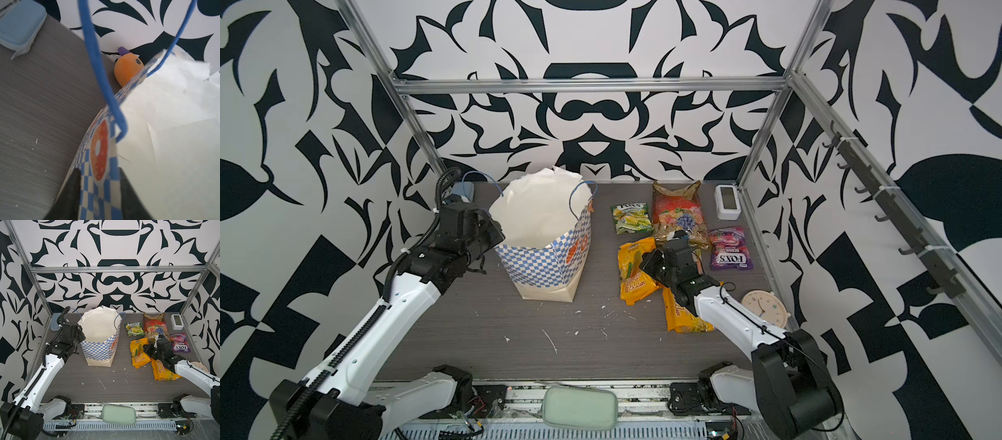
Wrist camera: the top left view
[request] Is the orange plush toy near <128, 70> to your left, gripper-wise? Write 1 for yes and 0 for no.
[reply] 0
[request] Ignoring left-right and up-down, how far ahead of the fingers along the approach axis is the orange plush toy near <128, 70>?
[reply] About 33.8 centimeters.
